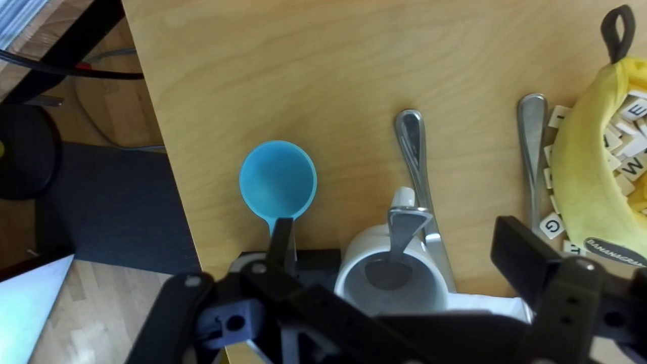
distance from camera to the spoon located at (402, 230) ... 22 centimetres
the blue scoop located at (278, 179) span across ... 7 centimetres
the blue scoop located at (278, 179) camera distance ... 37 centimetres
